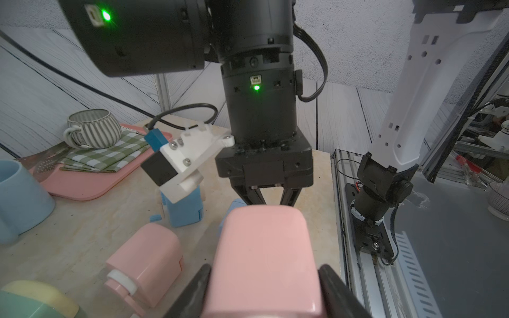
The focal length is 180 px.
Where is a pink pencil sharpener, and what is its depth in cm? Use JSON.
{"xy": [145, 264], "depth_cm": 19.6}
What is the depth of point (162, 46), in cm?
9.6
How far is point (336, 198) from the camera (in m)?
0.450
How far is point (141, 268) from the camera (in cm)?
19.2
